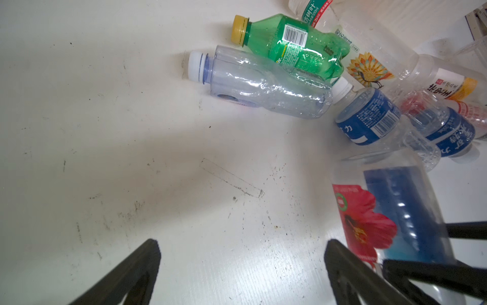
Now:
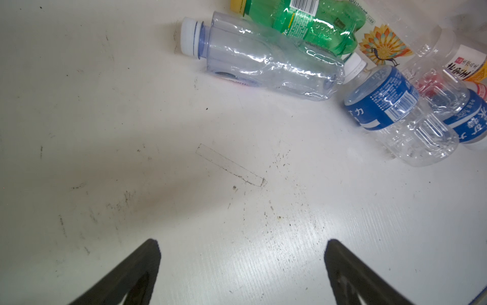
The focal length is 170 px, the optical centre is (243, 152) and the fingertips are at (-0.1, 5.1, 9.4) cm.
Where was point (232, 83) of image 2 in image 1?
[233, 104]
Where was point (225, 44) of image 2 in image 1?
[226, 71]
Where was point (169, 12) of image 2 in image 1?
[178, 44]
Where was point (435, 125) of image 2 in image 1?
[418, 141]
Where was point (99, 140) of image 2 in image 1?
[114, 155]
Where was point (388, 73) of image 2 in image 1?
[372, 95]
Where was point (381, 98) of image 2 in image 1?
[366, 116]
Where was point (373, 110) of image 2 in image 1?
[360, 127]
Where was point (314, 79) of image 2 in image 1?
[306, 100]
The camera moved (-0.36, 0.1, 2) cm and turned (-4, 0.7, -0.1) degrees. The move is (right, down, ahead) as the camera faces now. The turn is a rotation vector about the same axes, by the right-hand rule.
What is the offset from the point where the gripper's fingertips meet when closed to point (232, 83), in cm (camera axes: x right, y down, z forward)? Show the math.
Match in image 1: (233, 104)
Lens distortion: small
Without the rotation = (233, 104) rotated by (4, -0.7, 0.1) degrees = (231, 91)
Parallax in y = 91 - 83 = 8 px, too small to triangulate
Depth: about 21.3 cm
Right of the camera: about -1.3 cm
Down from the camera: about -8.1 cm
From the fingertips = (right, down, depth) - fingertips = (-1.3, -8.1, 21.3) - (-0.1, 5.1, 9.4) = (-1.2, -13.2, 11.9) cm
Between the fingers? no
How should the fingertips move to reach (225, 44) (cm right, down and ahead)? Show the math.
Match in image 1: (226, 71)
Lens distortion: small
Without the rotation = (226, 71) rotated by (4, -0.7, 0.1) degrees = (223, 56)
Parallax in y = 56 - 44 = 12 px
Pixels from centre = 56 - 152 = -96 px
Depth = (focal length * move down - pixels from centre * move ahead) / parallax = (170 * 0.1 - (-96) * 2) / 12 = (17 - (-192)) / 12 = 209 / 12 = 17.4 cm
Right of the camera: about -1.8 cm
Down from the camera: about -10.4 cm
From the fingertips = (right, down, depth) - fingertips = (-1.8, -10.4, 17.4) - (-0.1, 5.1, 9.4) = (-1.7, -15.5, 8.0) cm
Between the fingers? no
